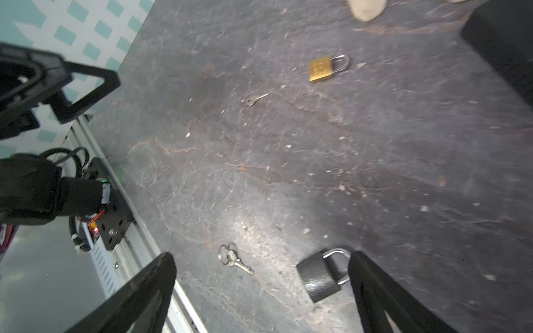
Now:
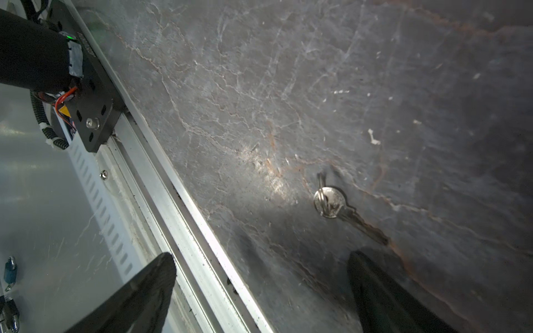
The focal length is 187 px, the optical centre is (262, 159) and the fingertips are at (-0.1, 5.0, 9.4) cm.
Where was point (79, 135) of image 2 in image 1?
[102, 239]
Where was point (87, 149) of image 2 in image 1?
[106, 249]
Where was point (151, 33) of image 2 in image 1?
[151, 178]
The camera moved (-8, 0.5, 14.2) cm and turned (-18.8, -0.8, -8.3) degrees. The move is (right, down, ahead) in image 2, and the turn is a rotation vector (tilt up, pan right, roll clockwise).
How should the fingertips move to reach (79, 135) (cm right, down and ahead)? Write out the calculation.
Same point in image 1: (102, 239)
Lens distortion: small
With the camera's turn undone = (102, 239) rotated by (18.8, 0.8, 8.3) degrees = (111, 152)
Disparity in x = 111 - 79 = 32 px
Pixels from centre = 111 - 262 = -151 px
Depth = (focal length · move right - pixels from centre · move ahead) / disparity = (187 · (-8) - (-151) · 14.2) / 32 = (-1496 - (-2144.2)) / 32 = 648.2 / 32 = 20.3 cm
Right of the camera = (x - centre x) · depth / focal length = (79 - 262) · 20.3 / 187 = -19.9 cm
Down from the camera = (y - centre y) · depth / focal length = (135 - 159) · 20.3 / 187 = -2.6 cm
From the fingertips = (right, down, depth) - fingertips = (-19.9, -2.6, 20.3) - (-0.1, 5.0, 9.4) = (-19.8, -7.6, 10.9) cm
Would the fingertips close on that exact spot? no
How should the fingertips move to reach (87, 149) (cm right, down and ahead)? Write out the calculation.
Same point in image 1: (106, 249)
Lens distortion: small
With the camera's turn undone = (106, 249) rotated by (18.8, 0.8, 8.3) degrees = (116, 161)
Disparity in x = 116 - 87 = 29 px
Pixels from centre = 116 - 262 = -146 px
Depth = (focal length · move right - pixels from centre · move ahead) / disparity = (187 · (-8) - (-146) · 14.2) / 29 = (-1496 - (-2073.2)) / 29 = 577.2 / 29 = 19.9 cm
Right of the camera = (x - centre x) · depth / focal length = (87 - 262) · 19.9 / 187 = -18.6 cm
Down from the camera = (y - centre y) · depth / focal length = (149 - 159) · 19.9 / 187 = -1.1 cm
From the fingertips = (right, down, depth) - fingertips = (-18.6, -1.1, 19.9) - (-0.1, 5.0, 9.4) = (-18.5, -6.1, 10.5) cm
Would the fingertips close on that exact spot? no
